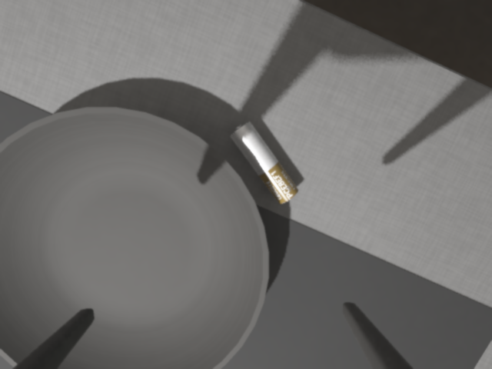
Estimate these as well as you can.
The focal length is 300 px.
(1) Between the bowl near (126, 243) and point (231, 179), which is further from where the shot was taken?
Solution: bowl near (126, 243)
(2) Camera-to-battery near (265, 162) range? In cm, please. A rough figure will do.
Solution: 17
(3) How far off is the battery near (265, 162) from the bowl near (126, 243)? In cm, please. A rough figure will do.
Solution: 10
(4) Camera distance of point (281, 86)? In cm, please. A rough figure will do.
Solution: 18
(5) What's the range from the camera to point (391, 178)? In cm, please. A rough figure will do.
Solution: 19
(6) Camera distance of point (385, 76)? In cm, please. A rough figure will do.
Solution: 18
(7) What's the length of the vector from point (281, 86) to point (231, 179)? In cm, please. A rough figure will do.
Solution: 7
